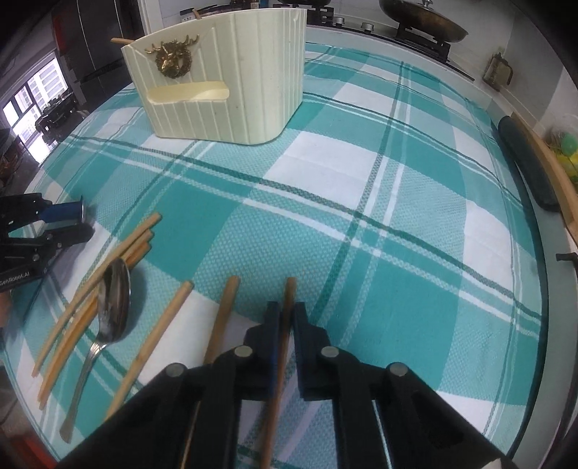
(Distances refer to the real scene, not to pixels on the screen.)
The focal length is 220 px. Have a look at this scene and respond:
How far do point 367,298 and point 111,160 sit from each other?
0.987ft

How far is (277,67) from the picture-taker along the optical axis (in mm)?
127

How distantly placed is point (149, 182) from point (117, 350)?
0.475 ft

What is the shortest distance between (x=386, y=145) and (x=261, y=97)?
0.13 m

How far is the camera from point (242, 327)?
0.12m

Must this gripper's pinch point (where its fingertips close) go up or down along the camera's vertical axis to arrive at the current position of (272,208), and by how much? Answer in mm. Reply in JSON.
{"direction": "up", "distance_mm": 65}

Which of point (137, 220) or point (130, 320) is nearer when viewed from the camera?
point (130, 320)

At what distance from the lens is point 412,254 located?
13.8 cm

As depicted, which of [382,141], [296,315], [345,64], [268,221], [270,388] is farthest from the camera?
[345,64]

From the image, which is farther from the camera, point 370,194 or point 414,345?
point 370,194

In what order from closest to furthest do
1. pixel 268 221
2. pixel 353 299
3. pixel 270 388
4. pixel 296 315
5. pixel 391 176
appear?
pixel 270 388
pixel 296 315
pixel 353 299
pixel 268 221
pixel 391 176

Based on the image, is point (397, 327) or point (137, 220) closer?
point (397, 327)

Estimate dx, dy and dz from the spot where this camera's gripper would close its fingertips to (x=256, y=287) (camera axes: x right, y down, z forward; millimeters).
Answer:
(-18, -14, 1)

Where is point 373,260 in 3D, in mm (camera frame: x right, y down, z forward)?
(57, 7, 136)

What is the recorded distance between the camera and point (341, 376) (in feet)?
0.20

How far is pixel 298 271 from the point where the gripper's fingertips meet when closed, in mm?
25

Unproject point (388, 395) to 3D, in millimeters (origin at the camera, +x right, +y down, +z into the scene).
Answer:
(33, 47, 54)

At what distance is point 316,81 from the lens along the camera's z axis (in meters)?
0.26

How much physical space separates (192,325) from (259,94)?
16.9 cm

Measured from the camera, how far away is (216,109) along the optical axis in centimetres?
15.3

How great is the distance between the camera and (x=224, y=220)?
0.15m

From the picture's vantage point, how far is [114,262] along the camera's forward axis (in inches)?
4.30

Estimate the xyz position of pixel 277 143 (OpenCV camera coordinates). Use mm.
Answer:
(-7, -96, 186)

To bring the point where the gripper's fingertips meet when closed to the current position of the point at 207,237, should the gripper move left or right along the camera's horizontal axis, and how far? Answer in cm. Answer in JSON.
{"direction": "left", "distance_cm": 5.3}

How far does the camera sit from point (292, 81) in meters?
0.17

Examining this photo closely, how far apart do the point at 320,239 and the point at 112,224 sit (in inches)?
6.84

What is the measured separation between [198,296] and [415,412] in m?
0.12
